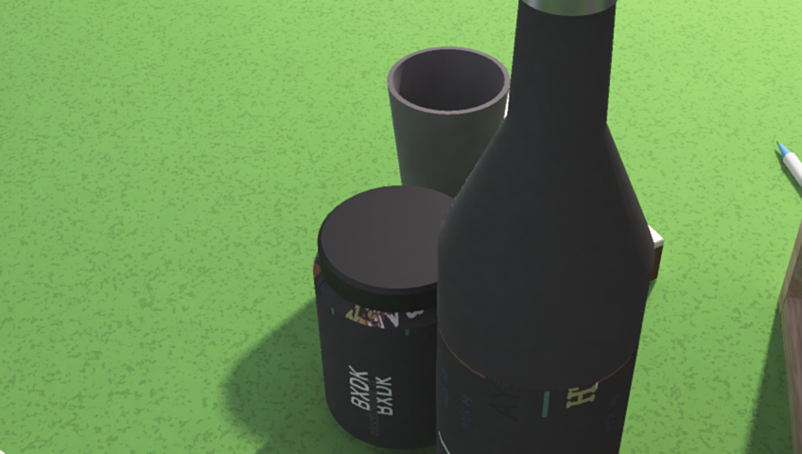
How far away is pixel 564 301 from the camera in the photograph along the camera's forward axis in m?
0.35

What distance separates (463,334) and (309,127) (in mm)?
402

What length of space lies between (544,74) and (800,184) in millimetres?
428

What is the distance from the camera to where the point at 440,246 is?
37.3cm

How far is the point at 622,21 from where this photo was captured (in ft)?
2.79

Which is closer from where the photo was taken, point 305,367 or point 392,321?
point 392,321

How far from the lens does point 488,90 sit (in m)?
0.62

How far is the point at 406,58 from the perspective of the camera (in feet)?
2.00

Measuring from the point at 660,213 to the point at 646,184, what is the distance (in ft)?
0.10

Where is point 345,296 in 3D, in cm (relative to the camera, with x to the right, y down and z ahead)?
(-2.5, 3.1, 47.8)

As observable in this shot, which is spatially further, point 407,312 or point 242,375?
point 242,375

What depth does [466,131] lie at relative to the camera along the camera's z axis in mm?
576

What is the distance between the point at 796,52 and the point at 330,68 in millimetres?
354

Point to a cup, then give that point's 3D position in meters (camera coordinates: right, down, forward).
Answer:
(444, 135), at (0.024, -0.049, 0.576)

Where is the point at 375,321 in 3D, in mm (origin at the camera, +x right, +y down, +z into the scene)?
(-11, 42, 476)

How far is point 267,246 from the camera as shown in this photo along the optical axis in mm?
657

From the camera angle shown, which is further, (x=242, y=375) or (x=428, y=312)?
(x=242, y=375)

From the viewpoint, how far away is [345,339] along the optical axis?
1.612ft
